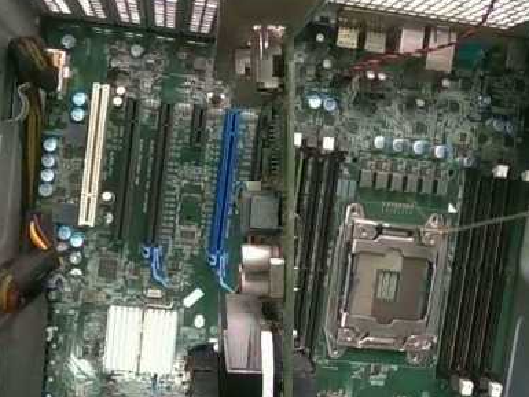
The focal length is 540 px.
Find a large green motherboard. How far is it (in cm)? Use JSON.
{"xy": [411, 142], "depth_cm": 35.3}
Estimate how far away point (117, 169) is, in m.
0.34
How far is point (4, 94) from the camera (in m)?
0.28
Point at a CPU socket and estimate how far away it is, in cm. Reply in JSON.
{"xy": [386, 285], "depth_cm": 35.7}
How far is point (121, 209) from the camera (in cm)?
33.3
